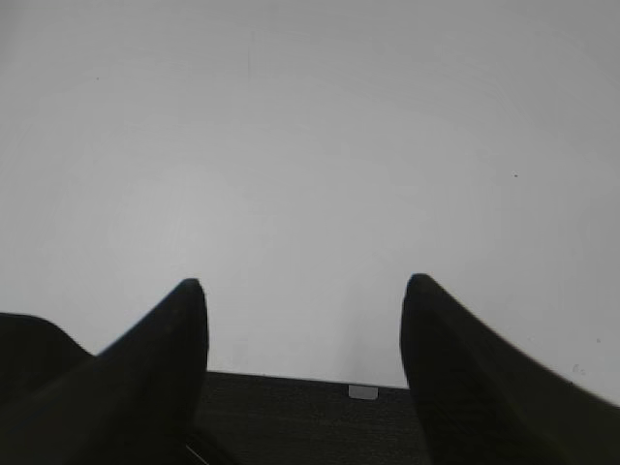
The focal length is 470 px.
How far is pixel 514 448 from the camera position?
63mm

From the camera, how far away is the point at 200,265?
12.45 inches

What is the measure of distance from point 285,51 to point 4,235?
243 mm

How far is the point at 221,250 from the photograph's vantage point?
1.053ft

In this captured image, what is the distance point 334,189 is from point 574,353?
189mm

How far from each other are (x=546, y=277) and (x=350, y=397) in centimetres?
15.6

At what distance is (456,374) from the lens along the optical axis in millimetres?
85

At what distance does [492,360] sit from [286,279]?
0.789 ft

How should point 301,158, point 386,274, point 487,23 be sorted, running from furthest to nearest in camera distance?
point 487,23
point 301,158
point 386,274

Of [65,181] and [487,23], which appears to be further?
[487,23]

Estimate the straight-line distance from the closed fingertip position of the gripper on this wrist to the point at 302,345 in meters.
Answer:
0.188

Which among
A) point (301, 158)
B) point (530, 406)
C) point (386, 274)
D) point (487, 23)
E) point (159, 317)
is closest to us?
point (530, 406)

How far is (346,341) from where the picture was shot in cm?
30.3

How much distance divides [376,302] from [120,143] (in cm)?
21.5

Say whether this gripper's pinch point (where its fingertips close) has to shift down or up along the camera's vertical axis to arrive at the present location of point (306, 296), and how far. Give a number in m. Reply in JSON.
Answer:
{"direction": "down", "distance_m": 0.029}

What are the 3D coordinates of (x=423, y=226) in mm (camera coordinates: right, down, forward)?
(79, 8, 334)

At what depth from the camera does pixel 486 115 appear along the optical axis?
372 mm

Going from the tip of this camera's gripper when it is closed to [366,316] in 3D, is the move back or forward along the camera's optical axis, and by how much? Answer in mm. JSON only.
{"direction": "forward", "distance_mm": 188}

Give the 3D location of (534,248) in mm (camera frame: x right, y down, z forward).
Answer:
(154, 23, 332)

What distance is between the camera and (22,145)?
13.54 inches

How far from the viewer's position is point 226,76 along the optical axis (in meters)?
0.375

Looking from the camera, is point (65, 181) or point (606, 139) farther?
point (606, 139)

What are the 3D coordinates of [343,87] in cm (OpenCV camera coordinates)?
(2.5, -10.0, 37.6)

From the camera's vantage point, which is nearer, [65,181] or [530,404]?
[530,404]

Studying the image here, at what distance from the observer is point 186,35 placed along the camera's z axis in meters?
0.388

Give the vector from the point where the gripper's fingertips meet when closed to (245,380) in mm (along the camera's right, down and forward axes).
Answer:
(-40, 77, 175)

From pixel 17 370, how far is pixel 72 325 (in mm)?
37
